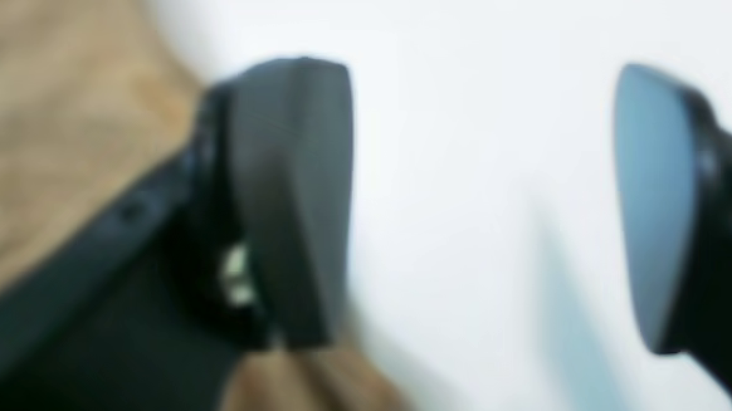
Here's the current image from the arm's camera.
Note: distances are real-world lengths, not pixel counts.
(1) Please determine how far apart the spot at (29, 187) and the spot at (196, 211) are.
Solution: approx. 22.8 centimetres
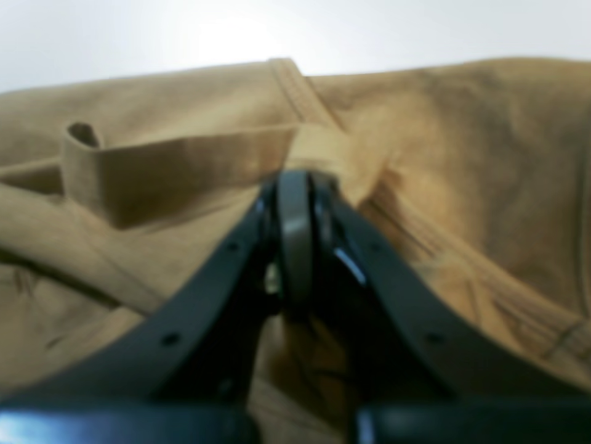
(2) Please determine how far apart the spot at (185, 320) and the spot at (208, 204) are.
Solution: approx. 8.8 centimetres
